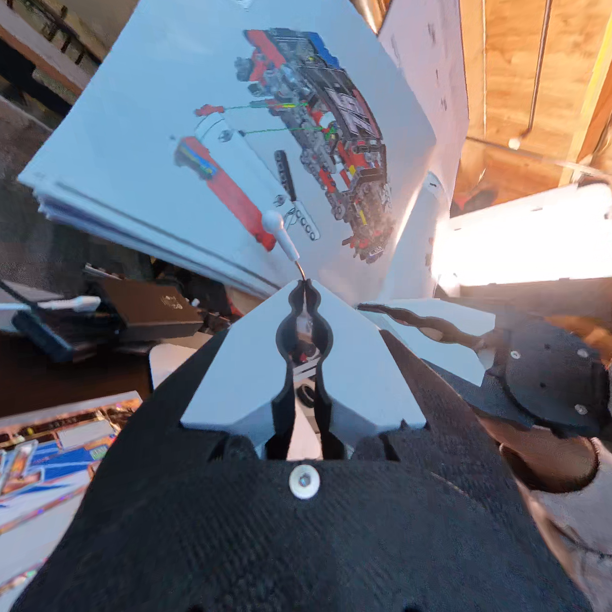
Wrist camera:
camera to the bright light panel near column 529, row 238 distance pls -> 467 mm
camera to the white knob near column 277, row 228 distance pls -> 144 mm
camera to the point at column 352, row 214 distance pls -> 180 mm
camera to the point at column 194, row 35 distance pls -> 126 mm
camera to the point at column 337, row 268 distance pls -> 182 mm
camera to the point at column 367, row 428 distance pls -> 64 mm
